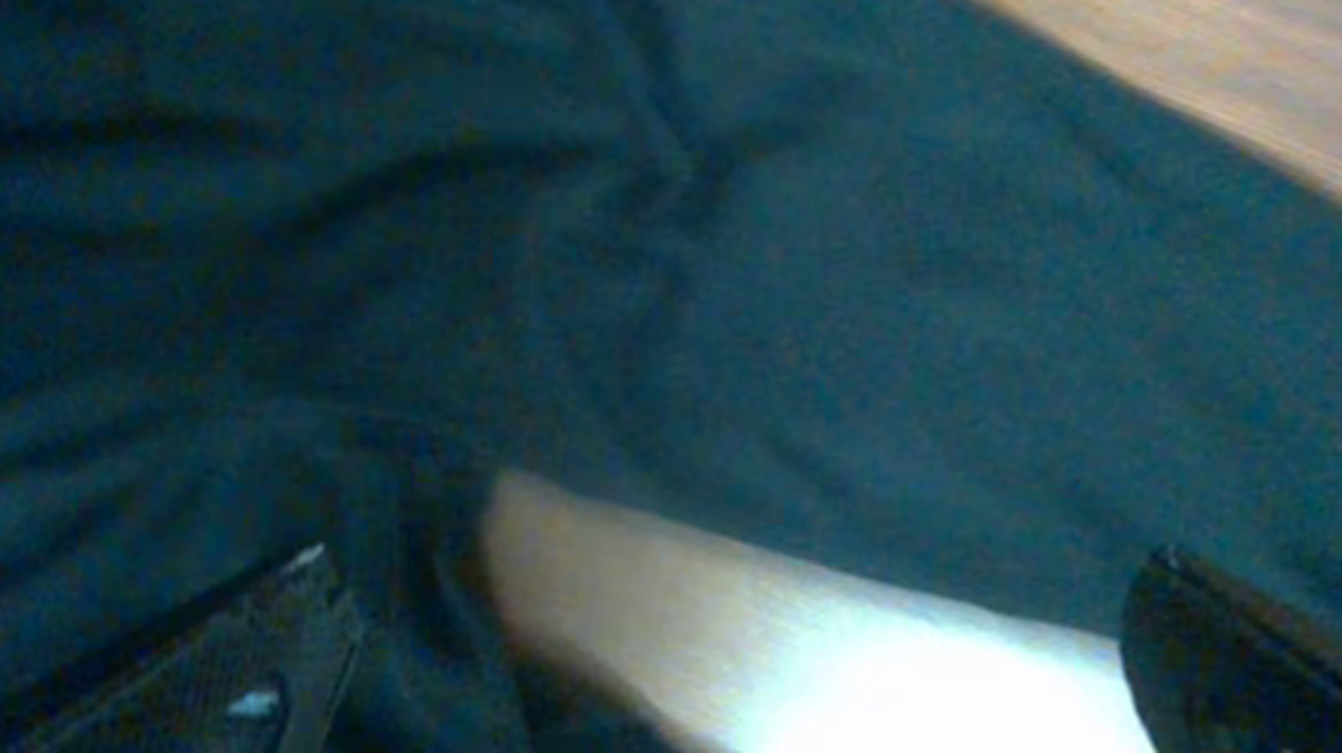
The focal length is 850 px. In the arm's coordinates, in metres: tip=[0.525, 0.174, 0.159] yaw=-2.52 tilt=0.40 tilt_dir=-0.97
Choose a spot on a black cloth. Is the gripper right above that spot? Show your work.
Black cloth: pixel (665, 222)
Spot straight below the gripper: (732, 382)
Gap right in the picture ≈ -0.020 m
Gap up in the picture ≈ 0.049 m
Picture right, in the arm's axes = (cos(yaw), sin(yaw)) = (cos(-2.52), sin(-2.52)) = (-0.813, -0.582)
Picture up, in the arm's axes = (-sin(yaw), cos(yaw)) = (0.582, -0.813)
Move = gap right × picture right + gap up × picture up = -0.020 × (-0.813, -0.582) + 0.049 × (0.582, -0.813) = (0.045, -0.028) m
Target = tip + move = (0.525, 0.174) + (0.045, -0.028) = (0.570, 0.146) m
Length of the move = √(0.045² + (-0.028)²) = 0.053 m
Lined up (within 0.02 m)? 0.053 ≥ 0.02, so no
